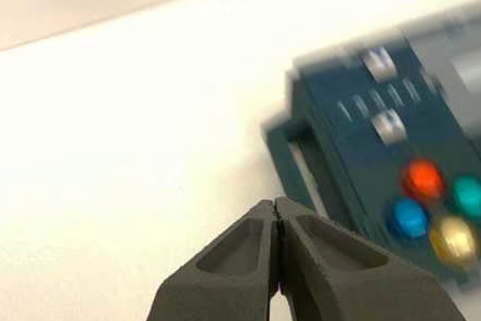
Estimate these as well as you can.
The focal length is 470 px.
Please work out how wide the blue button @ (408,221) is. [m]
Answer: My estimate is 0.025 m.
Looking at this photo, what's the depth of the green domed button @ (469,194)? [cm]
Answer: Depth: 33.4 cm.
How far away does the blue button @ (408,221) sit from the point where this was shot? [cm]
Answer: About 32.9 cm from the camera.
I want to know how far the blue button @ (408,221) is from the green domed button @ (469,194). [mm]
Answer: Straight line: 50 mm.
